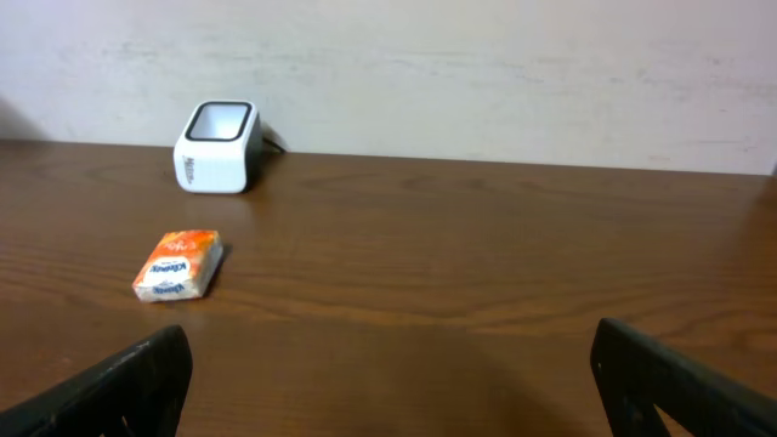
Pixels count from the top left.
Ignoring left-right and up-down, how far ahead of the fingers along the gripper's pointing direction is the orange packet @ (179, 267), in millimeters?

Still 204mm.

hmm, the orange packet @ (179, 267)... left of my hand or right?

Should be left.

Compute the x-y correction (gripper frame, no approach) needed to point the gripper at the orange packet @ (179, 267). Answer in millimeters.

It's 171mm left and 101mm down.

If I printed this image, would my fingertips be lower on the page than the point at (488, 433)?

No.

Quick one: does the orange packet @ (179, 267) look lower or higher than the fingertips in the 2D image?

The orange packet @ (179, 267) is higher in the 2D image.

